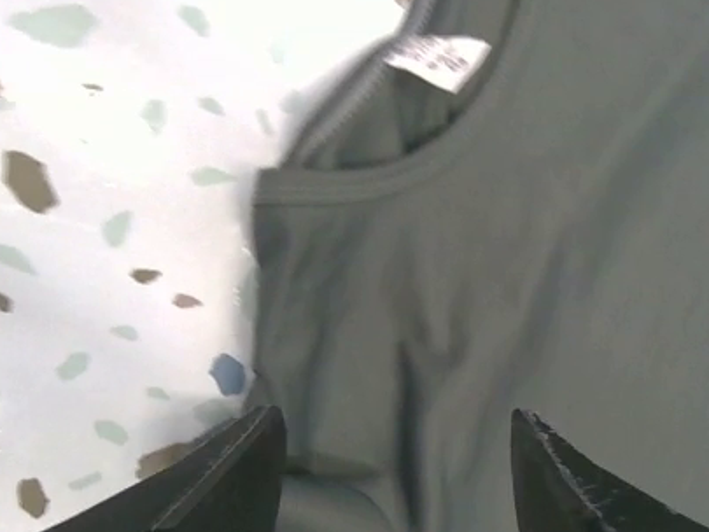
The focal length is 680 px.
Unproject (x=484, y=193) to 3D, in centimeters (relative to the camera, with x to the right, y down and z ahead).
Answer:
(5.5, -3.0, 28.5)

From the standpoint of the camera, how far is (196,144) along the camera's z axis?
0.25 metres

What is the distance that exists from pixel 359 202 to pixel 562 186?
95 mm

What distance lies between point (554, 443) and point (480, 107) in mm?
195

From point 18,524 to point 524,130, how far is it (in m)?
0.24

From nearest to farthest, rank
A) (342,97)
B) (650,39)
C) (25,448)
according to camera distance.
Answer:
(25,448)
(342,97)
(650,39)

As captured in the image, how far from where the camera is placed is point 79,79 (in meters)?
0.24

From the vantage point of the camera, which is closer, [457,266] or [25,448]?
[25,448]

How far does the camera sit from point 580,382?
0.30 m

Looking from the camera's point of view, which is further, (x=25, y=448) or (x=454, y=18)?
(x=454, y=18)

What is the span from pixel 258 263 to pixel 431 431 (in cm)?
9.6

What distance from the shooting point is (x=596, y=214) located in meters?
0.30

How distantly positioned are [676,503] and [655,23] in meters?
0.23

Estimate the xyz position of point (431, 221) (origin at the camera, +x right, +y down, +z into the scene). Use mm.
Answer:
(32, -18, 277)

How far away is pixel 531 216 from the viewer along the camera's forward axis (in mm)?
292

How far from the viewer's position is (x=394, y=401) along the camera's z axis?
0.885 feet

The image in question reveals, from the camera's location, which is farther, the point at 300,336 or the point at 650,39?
the point at 650,39

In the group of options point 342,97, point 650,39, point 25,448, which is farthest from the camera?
point 650,39

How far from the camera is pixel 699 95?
0.32 meters

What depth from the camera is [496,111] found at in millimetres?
287

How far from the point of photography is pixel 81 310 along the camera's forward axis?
9.54 inches

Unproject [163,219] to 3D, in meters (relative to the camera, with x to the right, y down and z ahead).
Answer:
(-0.066, -0.016, 0.250)

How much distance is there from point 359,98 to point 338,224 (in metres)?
0.05
